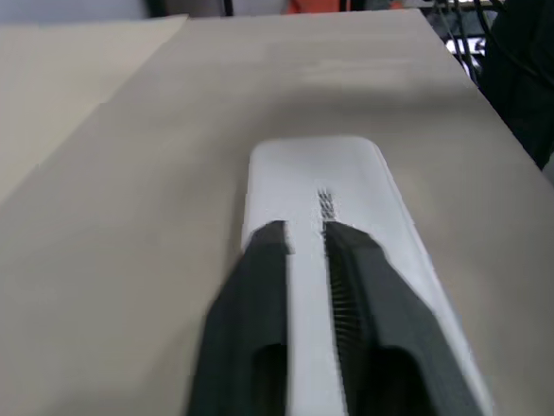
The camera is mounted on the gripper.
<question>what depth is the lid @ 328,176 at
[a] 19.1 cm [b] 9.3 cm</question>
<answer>a</answer>
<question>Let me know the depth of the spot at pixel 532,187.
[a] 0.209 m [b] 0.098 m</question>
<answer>a</answer>
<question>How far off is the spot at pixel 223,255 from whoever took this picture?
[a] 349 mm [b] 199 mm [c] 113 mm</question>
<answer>b</answer>
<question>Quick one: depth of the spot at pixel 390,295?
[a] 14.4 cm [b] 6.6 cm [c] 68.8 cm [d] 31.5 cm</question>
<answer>b</answer>
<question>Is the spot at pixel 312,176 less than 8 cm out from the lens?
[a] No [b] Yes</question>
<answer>a</answer>
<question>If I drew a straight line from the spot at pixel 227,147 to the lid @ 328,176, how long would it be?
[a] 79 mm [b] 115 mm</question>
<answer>b</answer>
